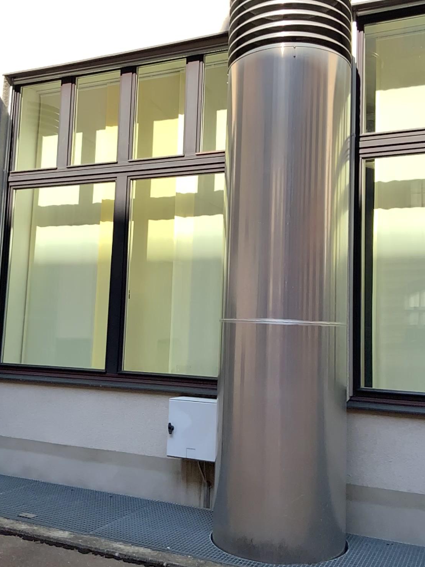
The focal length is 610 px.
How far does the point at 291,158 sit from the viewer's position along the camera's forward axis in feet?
11.8

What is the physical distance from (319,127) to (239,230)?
0.77 meters

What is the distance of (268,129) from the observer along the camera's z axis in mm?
3614

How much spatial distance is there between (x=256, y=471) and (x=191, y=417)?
0.96 m

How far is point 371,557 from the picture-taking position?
3553 mm

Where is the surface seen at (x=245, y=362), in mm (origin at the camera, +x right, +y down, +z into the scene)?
(190, 455, 3563)

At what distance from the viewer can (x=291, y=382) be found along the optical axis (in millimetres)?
3490

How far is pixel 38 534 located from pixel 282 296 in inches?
79.8

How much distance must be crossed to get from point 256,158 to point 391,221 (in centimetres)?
160

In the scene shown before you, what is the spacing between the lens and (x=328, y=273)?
11.8ft

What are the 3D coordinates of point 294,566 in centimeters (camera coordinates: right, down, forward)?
(44, 152, 337)

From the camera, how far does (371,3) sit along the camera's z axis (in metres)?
4.30

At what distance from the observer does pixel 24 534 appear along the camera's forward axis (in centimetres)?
371

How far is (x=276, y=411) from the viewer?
3485 mm

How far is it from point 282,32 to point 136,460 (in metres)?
3.24

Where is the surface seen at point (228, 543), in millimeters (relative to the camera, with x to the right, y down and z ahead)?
(89, 1471, 3539)

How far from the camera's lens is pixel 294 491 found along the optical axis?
345cm

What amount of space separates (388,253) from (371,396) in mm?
1151
